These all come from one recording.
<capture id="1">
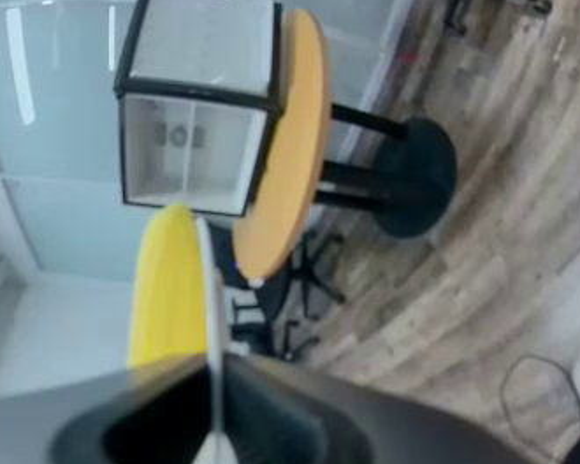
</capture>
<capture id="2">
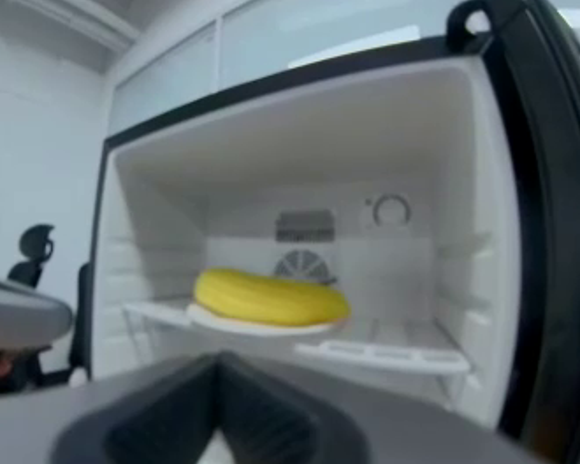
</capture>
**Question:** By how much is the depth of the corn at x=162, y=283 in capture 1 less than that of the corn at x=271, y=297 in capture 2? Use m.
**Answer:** 0.11 m

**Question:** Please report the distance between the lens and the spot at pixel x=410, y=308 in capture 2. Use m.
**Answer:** Roughly 0.31 m

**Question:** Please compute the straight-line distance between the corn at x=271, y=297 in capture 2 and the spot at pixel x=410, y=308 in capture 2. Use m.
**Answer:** Roughly 0.18 m

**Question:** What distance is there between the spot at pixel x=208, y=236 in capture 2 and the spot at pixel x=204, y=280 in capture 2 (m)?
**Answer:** Roughly 0.18 m

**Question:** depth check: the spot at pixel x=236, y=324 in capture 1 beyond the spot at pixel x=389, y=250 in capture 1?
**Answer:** Yep

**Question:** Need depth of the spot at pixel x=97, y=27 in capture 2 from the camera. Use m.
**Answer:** Roughly 1.27 m

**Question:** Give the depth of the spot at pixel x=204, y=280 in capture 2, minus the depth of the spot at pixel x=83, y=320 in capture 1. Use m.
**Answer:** -1.45 m

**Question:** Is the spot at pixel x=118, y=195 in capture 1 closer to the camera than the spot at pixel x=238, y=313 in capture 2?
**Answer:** Nope

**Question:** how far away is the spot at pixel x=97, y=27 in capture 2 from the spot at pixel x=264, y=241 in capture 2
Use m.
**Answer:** Roughly 2.17 m

